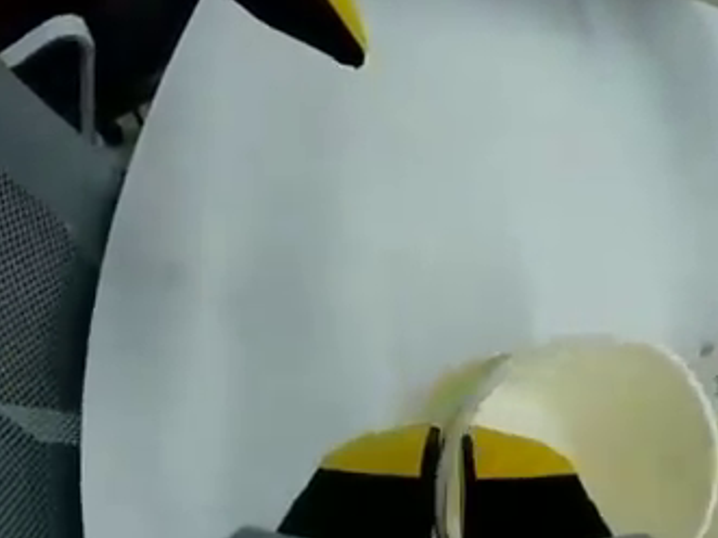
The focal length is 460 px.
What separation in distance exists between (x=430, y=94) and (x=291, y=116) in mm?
87

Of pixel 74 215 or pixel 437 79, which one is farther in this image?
pixel 437 79

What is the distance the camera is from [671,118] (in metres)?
0.26

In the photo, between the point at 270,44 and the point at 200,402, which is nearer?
the point at 200,402

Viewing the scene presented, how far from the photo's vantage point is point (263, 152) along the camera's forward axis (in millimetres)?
249

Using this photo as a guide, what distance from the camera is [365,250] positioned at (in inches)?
9.04

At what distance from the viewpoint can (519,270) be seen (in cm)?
22.5

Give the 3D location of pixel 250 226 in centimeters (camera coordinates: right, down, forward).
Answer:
(-5.7, -2.1, 23.4)

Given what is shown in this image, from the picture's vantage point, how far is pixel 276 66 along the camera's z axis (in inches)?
10.74

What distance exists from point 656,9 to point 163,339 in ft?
1.57

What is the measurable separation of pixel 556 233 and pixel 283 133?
166 mm

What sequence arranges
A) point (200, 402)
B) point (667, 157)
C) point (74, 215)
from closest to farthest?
point (200, 402), point (74, 215), point (667, 157)

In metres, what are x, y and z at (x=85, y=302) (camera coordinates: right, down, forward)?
(-0.159, 0.025, 0.229)

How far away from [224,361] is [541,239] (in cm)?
17.5

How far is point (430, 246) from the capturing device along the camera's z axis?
23.0 centimetres

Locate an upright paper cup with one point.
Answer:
[606,441]

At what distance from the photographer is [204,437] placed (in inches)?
7.79

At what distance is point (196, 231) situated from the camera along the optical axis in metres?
0.23
